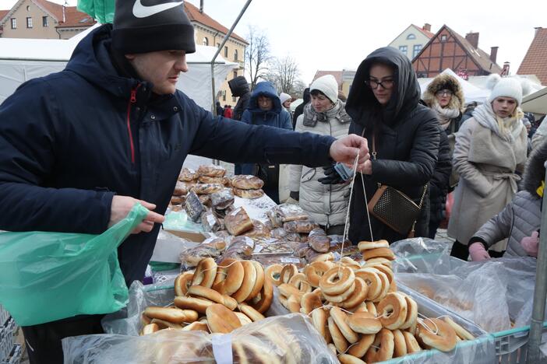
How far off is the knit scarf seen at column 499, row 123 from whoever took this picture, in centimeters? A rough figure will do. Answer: 301 centimeters.
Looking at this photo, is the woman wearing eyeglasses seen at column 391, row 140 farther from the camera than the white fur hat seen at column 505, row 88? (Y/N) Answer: N.
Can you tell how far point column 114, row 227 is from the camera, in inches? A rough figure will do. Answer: 58 inches.
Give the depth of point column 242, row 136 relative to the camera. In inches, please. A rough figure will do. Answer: 77 inches.
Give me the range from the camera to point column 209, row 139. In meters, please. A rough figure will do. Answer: 1.95 meters.
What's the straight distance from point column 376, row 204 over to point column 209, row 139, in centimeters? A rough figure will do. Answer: 77 centimeters.
